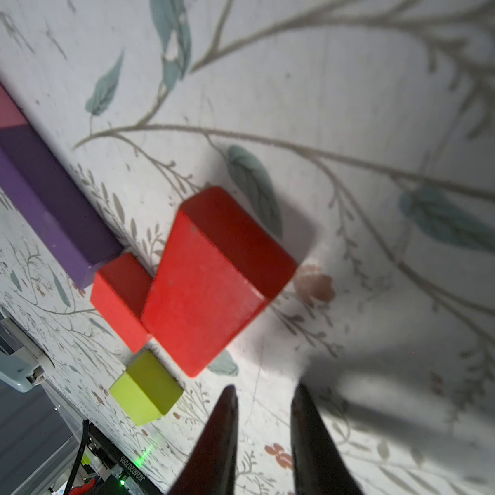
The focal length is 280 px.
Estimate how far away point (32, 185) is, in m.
0.10
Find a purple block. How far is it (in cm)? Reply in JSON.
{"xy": [36, 182], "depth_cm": 10.6}
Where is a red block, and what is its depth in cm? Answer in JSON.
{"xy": [226, 269], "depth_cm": 6.2}
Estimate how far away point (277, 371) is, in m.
0.10
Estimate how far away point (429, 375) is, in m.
0.06
